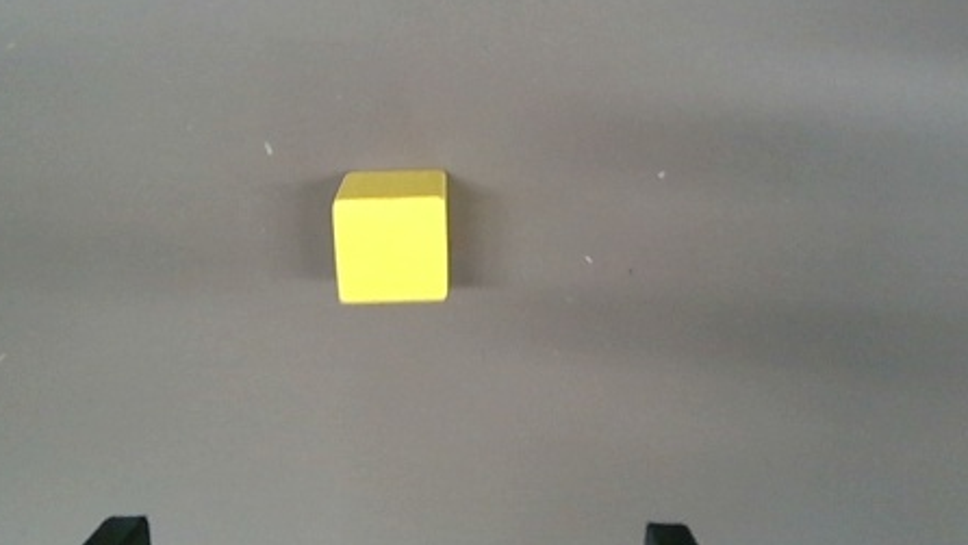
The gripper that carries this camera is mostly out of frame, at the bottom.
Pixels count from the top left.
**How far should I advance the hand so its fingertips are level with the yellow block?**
About 213 millimetres along the axis.

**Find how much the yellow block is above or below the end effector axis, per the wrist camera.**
Go 46 millimetres up.

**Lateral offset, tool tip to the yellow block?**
For the yellow block: 18 millimetres to the left.

